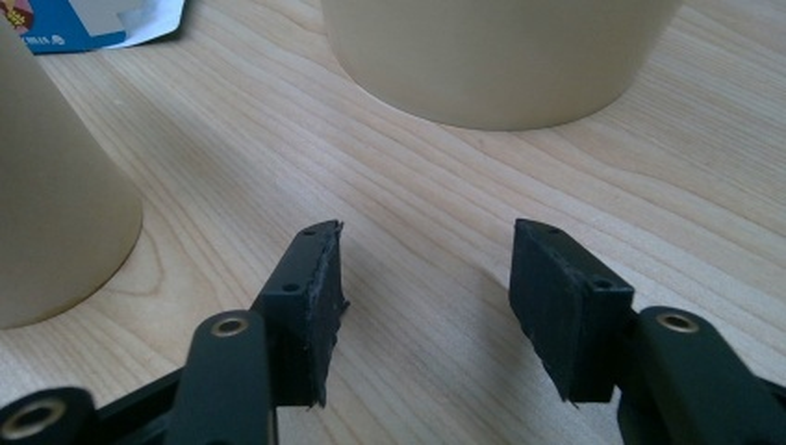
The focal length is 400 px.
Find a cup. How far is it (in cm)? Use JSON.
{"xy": [481, 63], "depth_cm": 12.0}
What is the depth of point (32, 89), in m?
0.083
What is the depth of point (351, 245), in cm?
11.8
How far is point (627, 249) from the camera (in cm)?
11.7
